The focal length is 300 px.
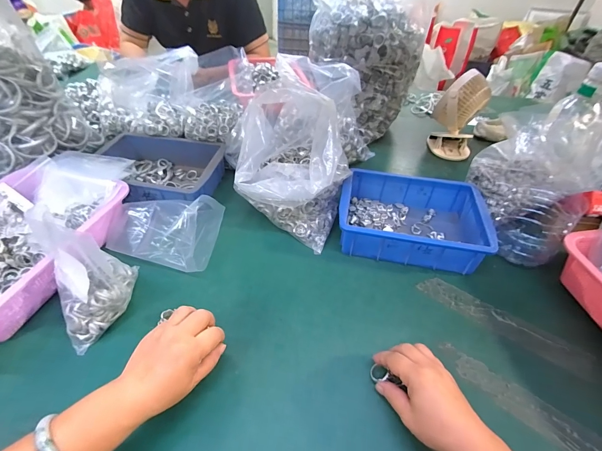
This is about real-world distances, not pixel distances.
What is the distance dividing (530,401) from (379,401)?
0.607 feet

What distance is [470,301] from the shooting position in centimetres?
46.8

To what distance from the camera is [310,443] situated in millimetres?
334

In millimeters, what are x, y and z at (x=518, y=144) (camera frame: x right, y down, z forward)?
(370, -137, 517)

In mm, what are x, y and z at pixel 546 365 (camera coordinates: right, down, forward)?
(329, 187, 408)

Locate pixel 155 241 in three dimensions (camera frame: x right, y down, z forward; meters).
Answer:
(-0.233, 0.026, 0.487)

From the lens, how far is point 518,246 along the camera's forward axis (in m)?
0.530

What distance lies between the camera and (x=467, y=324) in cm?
44.0

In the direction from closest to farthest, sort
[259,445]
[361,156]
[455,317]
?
1. [259,445]
2. [455,317]
3. [361,156]

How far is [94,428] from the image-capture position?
269 mm

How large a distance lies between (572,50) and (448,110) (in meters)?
2.152

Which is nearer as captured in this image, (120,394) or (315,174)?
(120,394)

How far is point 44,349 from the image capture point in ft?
1.307

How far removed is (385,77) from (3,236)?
0.805 m

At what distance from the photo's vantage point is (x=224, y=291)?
47.8 cm

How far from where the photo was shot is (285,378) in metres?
0.382

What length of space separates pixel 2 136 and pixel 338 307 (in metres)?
0.663

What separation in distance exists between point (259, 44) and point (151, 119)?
1.835 feet

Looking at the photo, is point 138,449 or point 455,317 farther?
point 455,317

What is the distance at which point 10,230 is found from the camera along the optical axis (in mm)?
487

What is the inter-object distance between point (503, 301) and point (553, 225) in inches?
5.47

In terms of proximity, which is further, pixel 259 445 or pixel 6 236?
pixel 6 236

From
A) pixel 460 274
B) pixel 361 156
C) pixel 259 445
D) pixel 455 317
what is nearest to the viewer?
pixel 259 445
